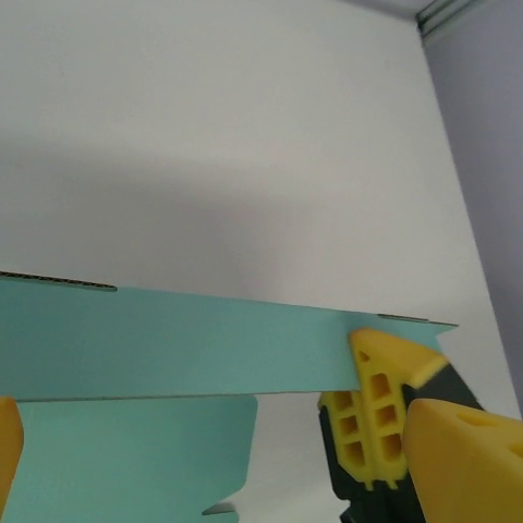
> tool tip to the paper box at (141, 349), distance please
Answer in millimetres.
Distance from the claw tips to the paper box at (141, 349) is estimated at 58 mm.
